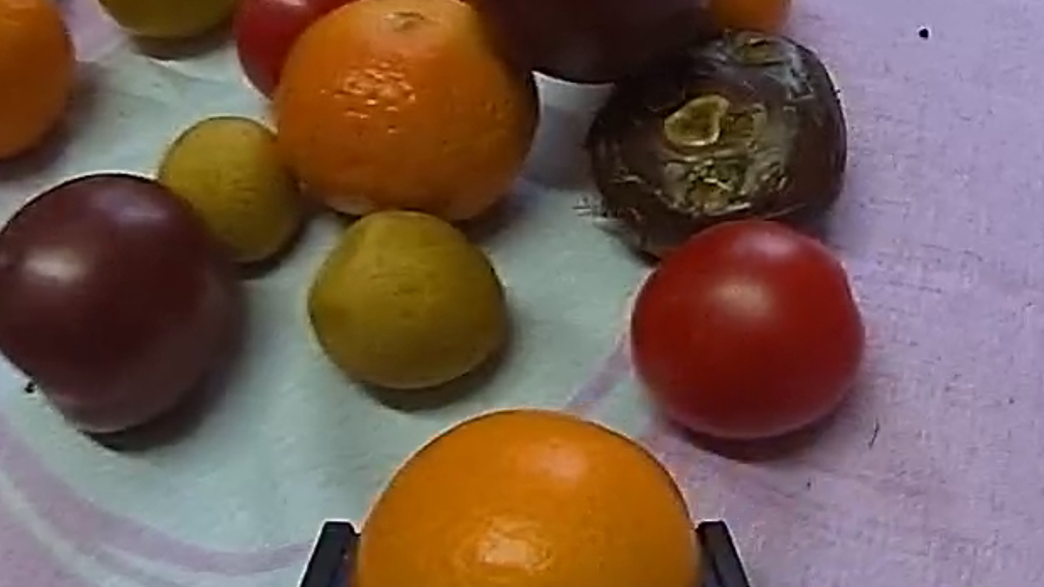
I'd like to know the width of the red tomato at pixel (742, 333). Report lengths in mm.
Approximately 30 mm
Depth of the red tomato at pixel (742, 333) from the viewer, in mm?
Approximately 129 mm
